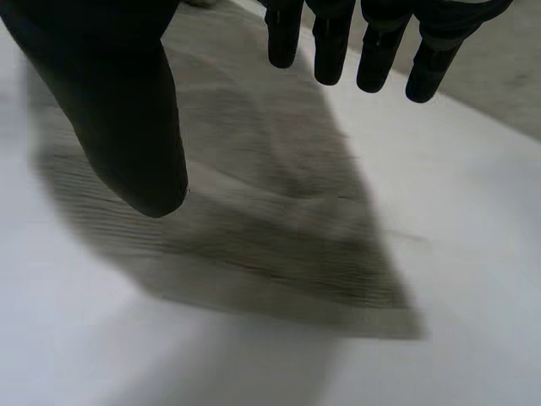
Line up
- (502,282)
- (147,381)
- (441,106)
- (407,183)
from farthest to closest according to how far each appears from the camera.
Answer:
(441,106)
(407,183)
(502,282)
(147,381)

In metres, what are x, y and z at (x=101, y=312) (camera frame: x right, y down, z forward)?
(-0.076, 0.052, 0.152)

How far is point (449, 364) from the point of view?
171 mm

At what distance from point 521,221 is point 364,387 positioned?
261 mm

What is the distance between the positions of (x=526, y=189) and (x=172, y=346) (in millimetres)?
413

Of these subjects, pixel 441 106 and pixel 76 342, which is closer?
pixel 76 342

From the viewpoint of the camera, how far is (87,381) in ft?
0.437

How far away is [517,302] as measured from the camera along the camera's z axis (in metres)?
0.222

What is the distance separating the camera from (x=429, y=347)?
17.6 cm

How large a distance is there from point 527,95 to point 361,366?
624mm

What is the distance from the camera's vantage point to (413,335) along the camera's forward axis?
0.180 meters

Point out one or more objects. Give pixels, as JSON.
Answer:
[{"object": "towel", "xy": [279, 212]}]

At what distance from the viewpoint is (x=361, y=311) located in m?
0.185

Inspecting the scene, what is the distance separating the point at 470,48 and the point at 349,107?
35.7cm

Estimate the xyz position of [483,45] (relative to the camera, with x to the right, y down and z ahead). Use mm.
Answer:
(379, -272, 579)

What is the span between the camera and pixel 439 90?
64.6 centimetres

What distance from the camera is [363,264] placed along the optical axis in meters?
0.212

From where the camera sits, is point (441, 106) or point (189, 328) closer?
point (189, 328)
